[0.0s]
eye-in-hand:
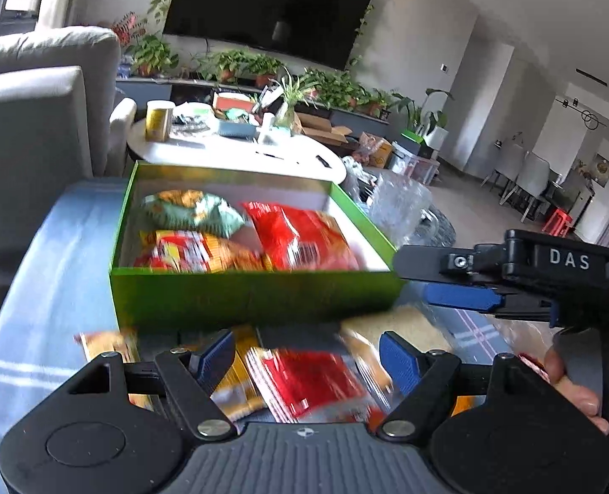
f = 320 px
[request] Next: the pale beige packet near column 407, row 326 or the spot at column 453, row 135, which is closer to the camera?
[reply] The pale beige packet near column 407, row 326.
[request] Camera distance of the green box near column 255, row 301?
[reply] 249 millimetres.
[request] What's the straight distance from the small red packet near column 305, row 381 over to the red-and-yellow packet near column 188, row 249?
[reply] 159 millimetres.
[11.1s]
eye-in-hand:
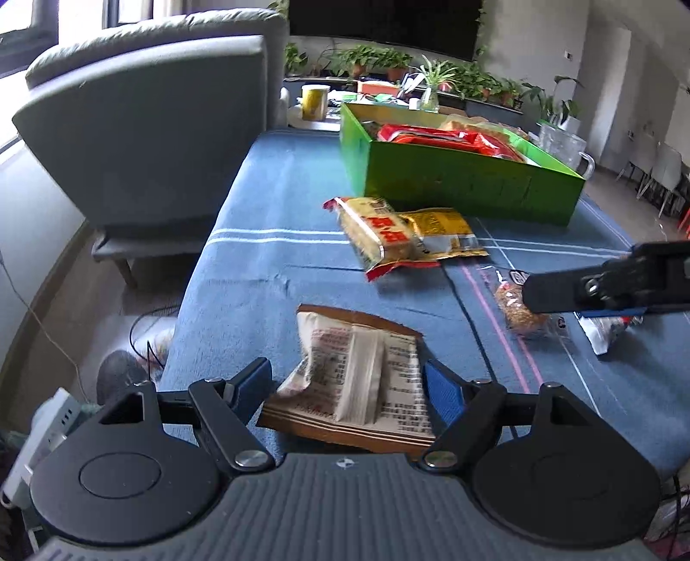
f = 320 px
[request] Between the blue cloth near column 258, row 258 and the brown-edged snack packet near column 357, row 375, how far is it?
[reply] 126 millimetres.
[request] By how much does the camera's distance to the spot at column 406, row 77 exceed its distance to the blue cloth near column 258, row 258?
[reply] 981 millimetres.
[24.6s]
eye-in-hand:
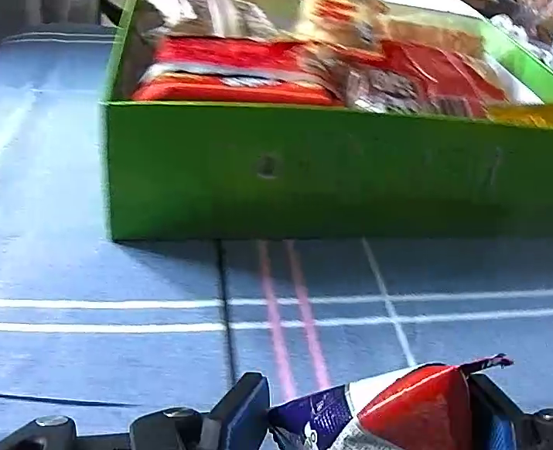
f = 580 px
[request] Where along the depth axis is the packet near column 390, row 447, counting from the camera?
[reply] 113 millimetres.
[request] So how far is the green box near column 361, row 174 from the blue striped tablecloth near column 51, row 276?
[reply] 143 millimetres.
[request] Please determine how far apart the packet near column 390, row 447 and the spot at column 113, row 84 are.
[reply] 192 millimetres.
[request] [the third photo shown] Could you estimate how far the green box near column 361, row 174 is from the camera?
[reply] 258 millimetres.
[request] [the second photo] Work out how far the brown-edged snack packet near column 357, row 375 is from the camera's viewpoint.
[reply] 137 millimetres.
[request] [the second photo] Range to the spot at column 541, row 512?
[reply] 38 millimetres.
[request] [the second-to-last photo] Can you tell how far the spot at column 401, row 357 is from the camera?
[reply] 148 millimetres.
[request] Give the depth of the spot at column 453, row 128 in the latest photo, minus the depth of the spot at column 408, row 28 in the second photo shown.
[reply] -1660 millimetres.
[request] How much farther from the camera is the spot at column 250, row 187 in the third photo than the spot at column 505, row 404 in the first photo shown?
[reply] 195 millimetres.
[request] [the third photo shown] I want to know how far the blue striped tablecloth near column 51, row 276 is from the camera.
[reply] 234 millimetres.
